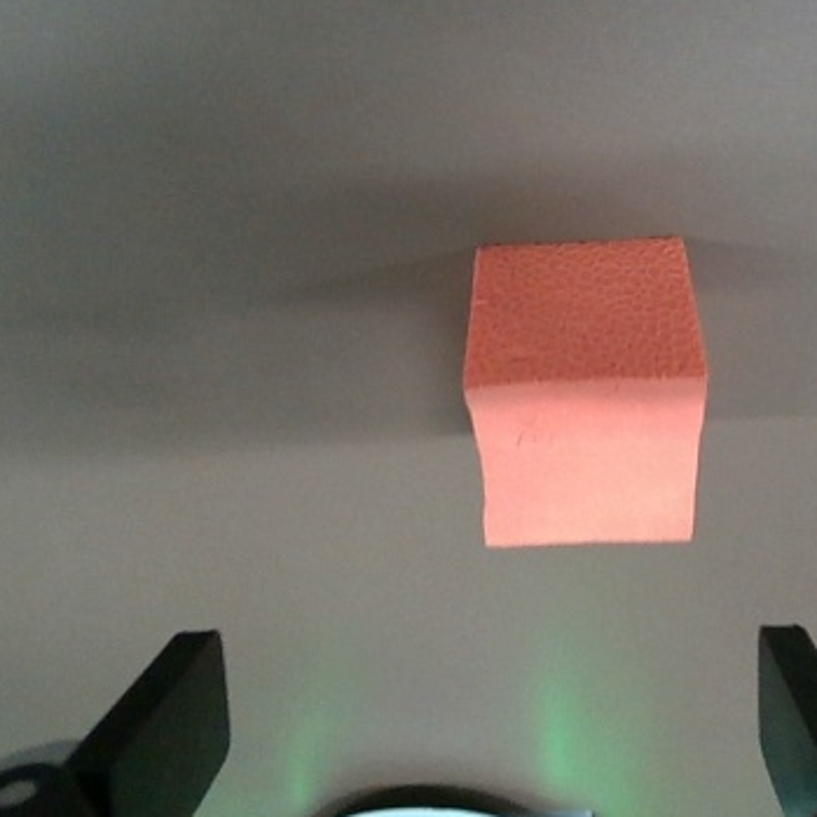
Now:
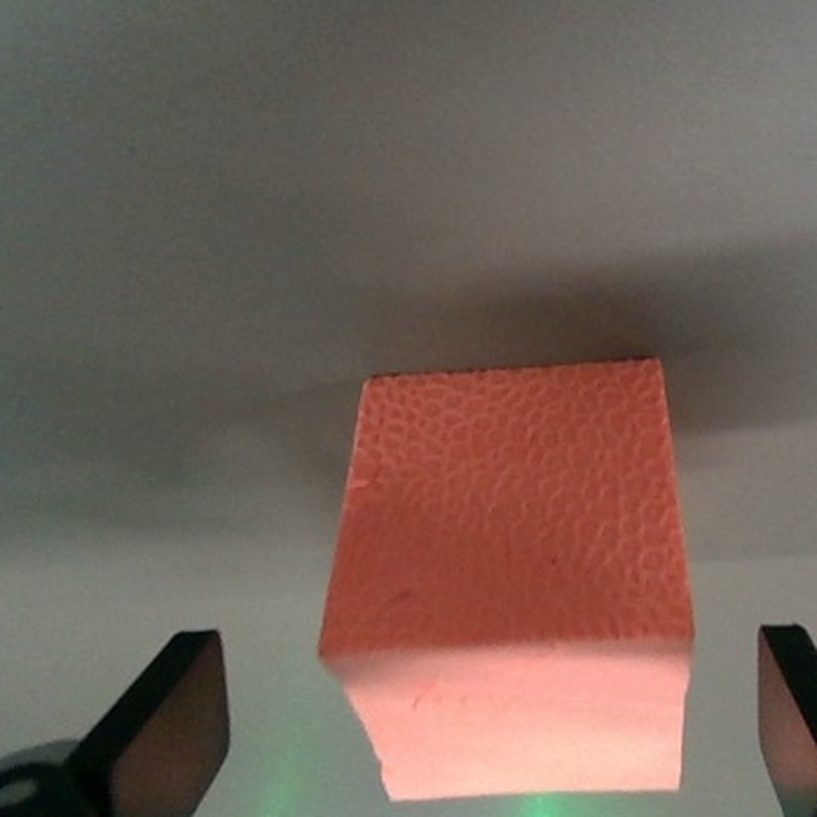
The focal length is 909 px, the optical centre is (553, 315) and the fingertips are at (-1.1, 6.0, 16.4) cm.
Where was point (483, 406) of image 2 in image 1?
[561, 262]
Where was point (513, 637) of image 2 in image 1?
[591, 379]
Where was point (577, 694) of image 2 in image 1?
[629, 429]
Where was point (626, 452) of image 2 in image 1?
[660, 287]
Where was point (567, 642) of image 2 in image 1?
[626, 381]
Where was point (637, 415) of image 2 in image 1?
[667, 267]
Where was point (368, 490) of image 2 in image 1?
[487, 306]
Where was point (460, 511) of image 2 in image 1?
[549, 317]
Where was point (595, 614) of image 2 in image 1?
[645, 366]
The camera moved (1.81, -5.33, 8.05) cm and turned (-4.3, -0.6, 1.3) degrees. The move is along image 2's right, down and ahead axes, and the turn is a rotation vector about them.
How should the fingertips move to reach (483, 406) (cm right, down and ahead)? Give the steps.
In image 1: (561, 262)
Lens distortion: small
Corrected for the turn = (561, 262) rotated by (4.3, 0.6, -1.3) degrees = (569, 193)
Parallax in y = 193 - 406 = -213 px
Pixels from centre = 193 - 315 = -122 px
Depth = (focal length · move down - pixels from centre · move ahead) / parallax = (909 · (-5.33) - (-122) · 8.05) / (-213) = (-4844.97 - (-982.1)) / (-213) = -3862.87 / (-213) = 18.1 cm
Right of the camera = (x - centre x) · depth / focal length = (483 - 553) · 18.1 / 909 = -1.4 cm
Down from the camera = (y - centre y) · depth / focal length = (406 - 315) · 18.1 / 909 = 1.8 cm
Offset = (right, down, depth) - fingertips = (-1.4, 1.8, 18.1) - (-1.1, 6.0, 16.4) = (-0.3, -4.2, 1.7) cm
Between the fingers? no
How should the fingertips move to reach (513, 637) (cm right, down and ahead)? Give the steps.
In image 1: (591, 379)
Lens distortion: small
Corrected for the turn = (591, 379) rotated by (4.3, 0.6, -1.3) degrees = (601, 310)
Parallax in y = 310 - 637 = -327 px
Pixels from centre = 310 - 315 = -5 px
Depth = (focal length · move down - pixels from centre · move ahead) / parallax = (909 · (-5.33) - (-5) · 8.05) / (-327) = (-4844.97 - (-40.25)) / (-327) = -4804.72 / (-327) = 14.7 cm
Right of the camera = (x - centre x) · depth / focal length = (513 - 553) · 14.7 / 909 = -0.6 cm
Down from the camera = (y - centre y) · depth / focal length = (637 - 315) · 14.7 / 909 = 5.2 cm
Offset = (right, down, depth) - fingertips = (-0.6, 5.2, 14.7) - (-1.1, 6.0, 16.4) = (0.5, -0.8, -1.7) cm
Between the fingers? yes
